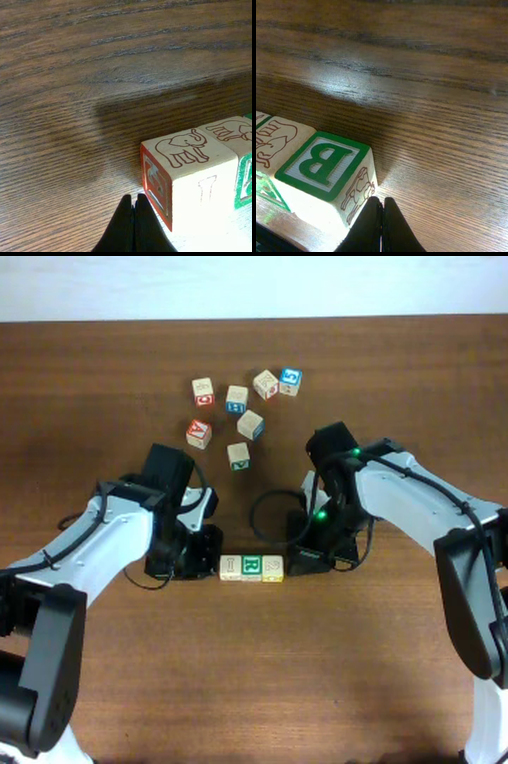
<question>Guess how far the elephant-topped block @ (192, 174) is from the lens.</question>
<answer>82 millimeters.</answer>
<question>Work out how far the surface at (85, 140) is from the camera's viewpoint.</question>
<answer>97 millimeters, roughly.</answer>
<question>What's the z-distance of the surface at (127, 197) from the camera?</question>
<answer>I'd say 89 millimeters.</answer>
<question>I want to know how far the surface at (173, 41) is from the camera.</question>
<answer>93 millimeters, roughly.</answer>
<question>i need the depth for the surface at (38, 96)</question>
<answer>The surface at (38, 96) sits about 84 millimeters away.</answer>
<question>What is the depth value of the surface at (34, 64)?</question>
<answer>The camera is 80 millimeters from the surface at (34, 64).</answer>
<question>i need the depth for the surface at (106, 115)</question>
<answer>About 96 millimeters.</answer>
